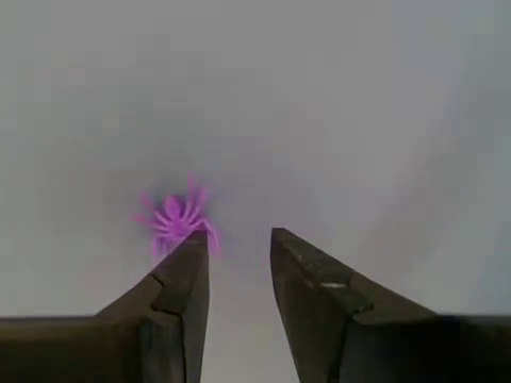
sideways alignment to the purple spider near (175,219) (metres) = 0.021 to the left
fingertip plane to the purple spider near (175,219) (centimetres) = 1.8
